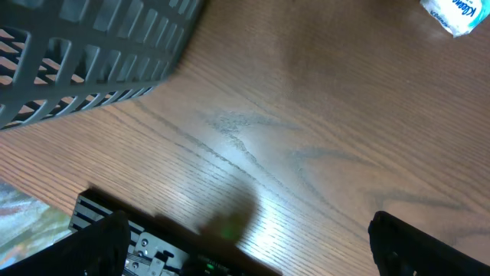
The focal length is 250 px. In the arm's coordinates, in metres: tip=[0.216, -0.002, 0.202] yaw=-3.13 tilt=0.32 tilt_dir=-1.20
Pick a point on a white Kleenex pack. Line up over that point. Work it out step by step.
White Kleenex pack: pixel (460, 14)
Going straight down, the gripper lands at: (266, 139)
Gap right in the picture ≈ 0.182 m
Gap up in the picture ≈ 0.130 m
Picture right, in the arm's axes = (cos(yaw), sin(yaw)) = (cos(-3.13), sin(-3.13)) = (-1.000, -0.012)
Picture up, in the arm's axes = (-sin(yaw), cos(yaw)) = (0.012, -1.000)
Move = gap right * picture right + gap up * picture up = 0.182 * (-1.000, -0.012) + 0.130 * (0.012, -1.000) = (-0.180, -0.132) m
Target = tip + move = (0.216, -0.002) + (-0.180, -0.132) = (0.036, -0.134) m
Distance to move = sqrt((-0.180)^2 + (-0.132)^2) = 0.223 m
Lined up before the move (within 0.02 m)? 0.223 >= 0.02, so no
